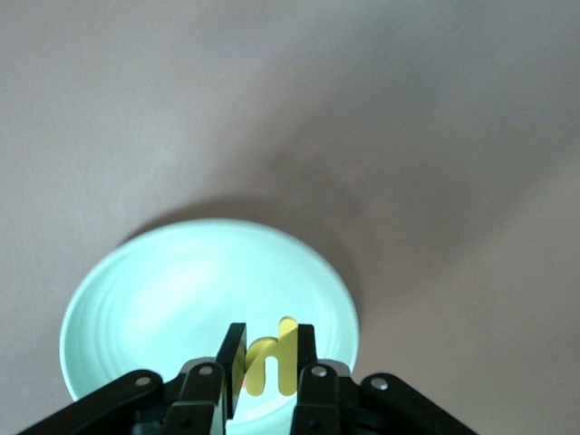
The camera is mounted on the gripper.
Give me the range from the camera to the spot at pixel column 116, row 367. Report lengths in centimetres. Digits only. Answer: 25.4
How far from the camera would you say the spot at pixel column 546, row 85 is? Report lengths in centimetres. Digits only. Answer: 24.1
What's the distance from my viewpoint to the spot at pixel column 135, row 352? Report lengths in centimetres. Digits only. Answer: 25.6
